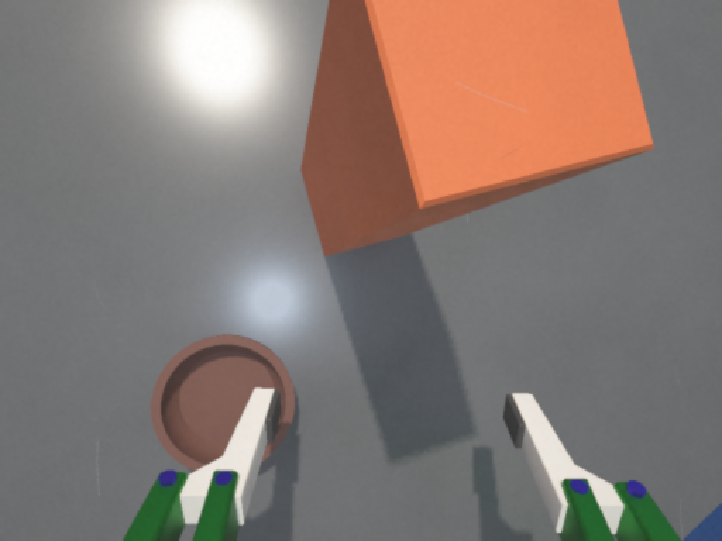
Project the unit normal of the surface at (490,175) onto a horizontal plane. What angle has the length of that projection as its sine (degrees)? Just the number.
0

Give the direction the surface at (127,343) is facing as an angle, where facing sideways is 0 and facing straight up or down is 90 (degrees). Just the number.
90

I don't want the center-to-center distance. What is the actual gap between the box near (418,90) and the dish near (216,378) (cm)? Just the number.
4.8

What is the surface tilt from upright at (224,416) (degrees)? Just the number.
90

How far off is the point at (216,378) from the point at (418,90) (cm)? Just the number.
17.6

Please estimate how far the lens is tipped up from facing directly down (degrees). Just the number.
10

